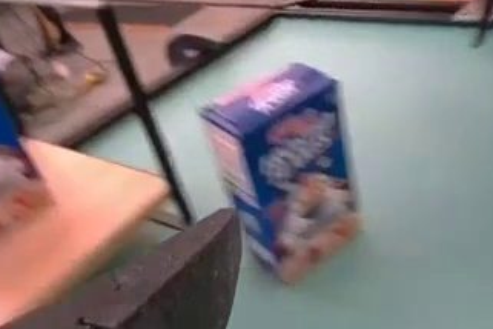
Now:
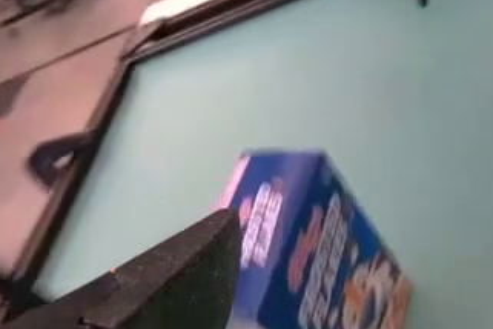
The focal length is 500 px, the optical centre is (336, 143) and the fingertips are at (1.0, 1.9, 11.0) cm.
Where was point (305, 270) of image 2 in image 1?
[284, 139]
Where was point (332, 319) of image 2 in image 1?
[285, 186]
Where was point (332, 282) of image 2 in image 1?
[300, 165]
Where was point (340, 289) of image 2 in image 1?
[302, 175]
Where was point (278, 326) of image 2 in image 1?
[249, 153]
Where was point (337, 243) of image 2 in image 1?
[315, 144]
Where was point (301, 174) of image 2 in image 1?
[317, 88]
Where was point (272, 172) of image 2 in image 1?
[301, 77]
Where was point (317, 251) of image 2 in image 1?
[301, 137]
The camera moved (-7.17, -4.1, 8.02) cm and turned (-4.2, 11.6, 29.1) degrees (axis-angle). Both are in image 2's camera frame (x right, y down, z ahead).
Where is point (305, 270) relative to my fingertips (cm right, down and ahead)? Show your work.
In image 1: (284, 139)
Lens distortion: small
With the camera's turn undone = (284, 139) rotated by (4.2, -11.6, -29.1) degrees = (178, 156)
Shift in x = 178 - 305 = -127 px
Pixels from centre = 178 - 336 = -158 px
Depth = (focal length * move right - pixels from centre * move ahead) / shift = (500 * (-7.17) - (-158) * 8.02) / (-127) = (-3585 - (-1267.16)) / (-127) = -2317.84 / (-127) = 18.3 cm
Right of the camera = (x - centre x) * depth / focal length = (305 - 336) * 18.3 / 500 = -1.1 cm
Down from the camera = (y - centre y) * depth / focal length = (270 - 143) * 18.3 / 500 = 4.6 cm
From the fingertips = (right, down, depth) - fingertips = (-1.1, 4.6, 18.3) - (1.0, 1.9, 11.0) = (-2.1, 2.7, 7.3) cm
Between the fingers? no
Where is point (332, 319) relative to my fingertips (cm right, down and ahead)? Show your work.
In image 1: (285, 186)
Lens distortion: small
With the camera's turn undone = (285, 186) rotated by (4.2, -11.6, -29.1) degrees = (204, 197)
Shift in x = 204 - 332 = -128 px
Pixels from centre = 204 - 336 = -132 px
Depth = (focal length * move right - pixels from centre * move ahead) / shift = (500 * (-7.17) - (-132) * 8.02) / (-128) = (-3585 - (-1058.64)) / (-128) = -2526.36 / (-128) = 19.7 cm
Right of the camera = (x - centre x) * depth / focal length = (332 - 336) * 19.7 / 500 = -0.2 cm
Down from the camera = (y - centre y) * depth / focal length = (319 - 143) * 19.7 / 500 = 6.9 cm
From the fingertips = (right, down, depth) - fingertips = (-0.2, 6.9, 19.7) - (1.0, 1.9, 11.0) = (-1.2, 5.0, 8.7) cm
Between the fingers? no
